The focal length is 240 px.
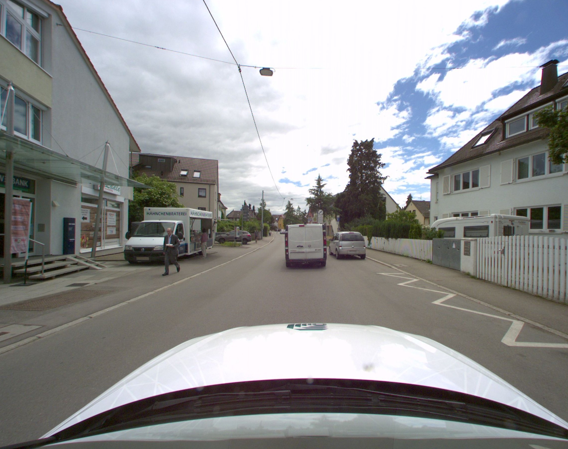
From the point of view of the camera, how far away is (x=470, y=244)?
8.11 metres

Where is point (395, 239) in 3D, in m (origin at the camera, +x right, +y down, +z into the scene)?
(7.44, 0.99, 15.44)

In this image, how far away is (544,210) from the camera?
11.8 m

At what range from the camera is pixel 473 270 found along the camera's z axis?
801 cm

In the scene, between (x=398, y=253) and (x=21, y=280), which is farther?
(x=398, y=253)

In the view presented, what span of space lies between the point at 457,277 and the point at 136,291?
9.99m

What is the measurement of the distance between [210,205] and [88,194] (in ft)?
80.3

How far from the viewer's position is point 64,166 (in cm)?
1103

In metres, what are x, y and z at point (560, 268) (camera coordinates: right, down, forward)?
(6.49, 1.02, 5.11)

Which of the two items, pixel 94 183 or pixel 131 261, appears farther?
pixel 94 183

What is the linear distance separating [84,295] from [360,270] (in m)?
8.53

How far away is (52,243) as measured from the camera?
1026cm

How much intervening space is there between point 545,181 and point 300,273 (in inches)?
555

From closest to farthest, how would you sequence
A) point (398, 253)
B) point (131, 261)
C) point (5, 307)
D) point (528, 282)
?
point (5, 307)
point (528, 282)
point (131, 261)
point (398, 253)

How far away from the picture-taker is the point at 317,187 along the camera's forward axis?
30.2 meters

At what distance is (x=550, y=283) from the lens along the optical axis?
535cm

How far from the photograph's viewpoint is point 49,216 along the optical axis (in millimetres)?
10165

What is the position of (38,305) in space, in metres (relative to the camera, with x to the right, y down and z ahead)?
(-5.15, 1.69, 5.54)

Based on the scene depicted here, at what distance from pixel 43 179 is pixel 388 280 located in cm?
1321

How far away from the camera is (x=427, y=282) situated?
716 centimetres

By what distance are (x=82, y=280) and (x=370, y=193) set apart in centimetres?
2961

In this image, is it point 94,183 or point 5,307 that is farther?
point 94,183

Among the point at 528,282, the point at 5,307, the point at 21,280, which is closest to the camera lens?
the point at 5,307
